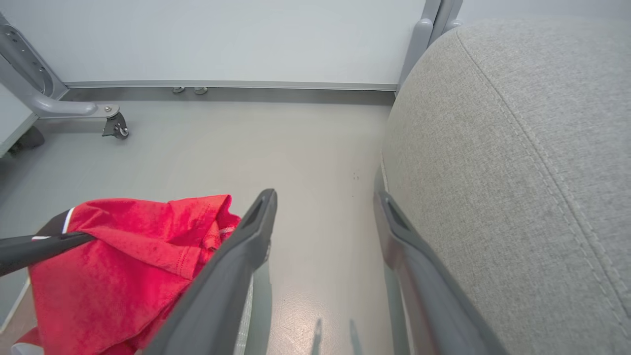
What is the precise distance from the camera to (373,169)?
1.848 ft

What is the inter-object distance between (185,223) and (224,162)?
0.314m

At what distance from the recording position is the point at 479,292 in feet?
0.554

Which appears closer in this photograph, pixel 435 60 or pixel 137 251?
pixel 137 251

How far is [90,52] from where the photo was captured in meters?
0.572

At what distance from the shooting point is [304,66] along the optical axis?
1.965 ft

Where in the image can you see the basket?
(22, 316)

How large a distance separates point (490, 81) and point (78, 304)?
41.3 centimetres

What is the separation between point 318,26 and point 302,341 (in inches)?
23.78

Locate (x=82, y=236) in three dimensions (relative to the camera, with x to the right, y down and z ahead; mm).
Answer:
(-217, 56, 217)

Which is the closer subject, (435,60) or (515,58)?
(515,58)

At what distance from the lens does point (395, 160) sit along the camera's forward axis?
0.347 meters

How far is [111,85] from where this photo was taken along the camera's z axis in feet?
2.134

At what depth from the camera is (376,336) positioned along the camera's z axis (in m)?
0.372

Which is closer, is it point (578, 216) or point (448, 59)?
point (578, 216)

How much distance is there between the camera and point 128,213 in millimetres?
265

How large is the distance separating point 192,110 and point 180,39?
192 mm

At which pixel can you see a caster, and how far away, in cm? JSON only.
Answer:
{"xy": [116, 127], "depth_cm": 58.5}

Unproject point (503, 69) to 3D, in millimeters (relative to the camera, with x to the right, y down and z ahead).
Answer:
(170, -97, 212)
